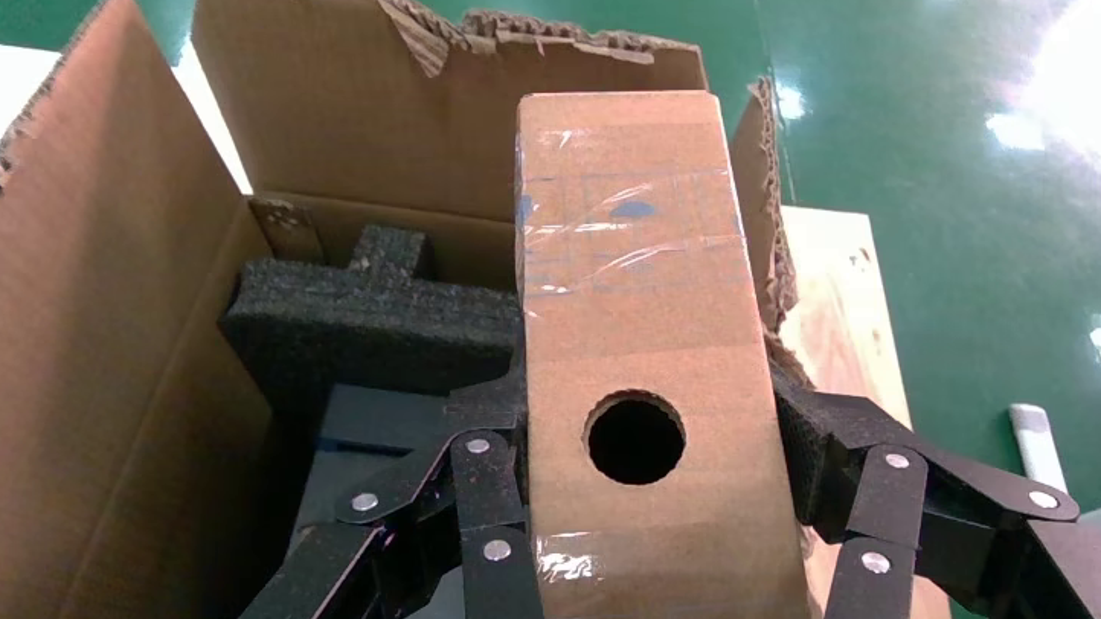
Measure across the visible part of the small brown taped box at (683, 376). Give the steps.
Physical span: about 4.8 cm
Edge pixels: (528, 398), (767, 365)
Apparent span = sqrt((767 - 528)^2 + (398 - 365)^2) = 241 px
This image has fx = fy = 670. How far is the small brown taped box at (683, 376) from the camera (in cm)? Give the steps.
Depth = focal length * physical span / apparent span = 670 * 4.8 / 241 = 13.3 cm
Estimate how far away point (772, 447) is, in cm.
12.8
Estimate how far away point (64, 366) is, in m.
0.278
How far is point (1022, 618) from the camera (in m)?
0.096
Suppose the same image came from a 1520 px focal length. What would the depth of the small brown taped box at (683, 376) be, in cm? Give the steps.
Depth = focal length * physical span / apparent span = 1520 * 4.8 / 241 = 30.3 cm
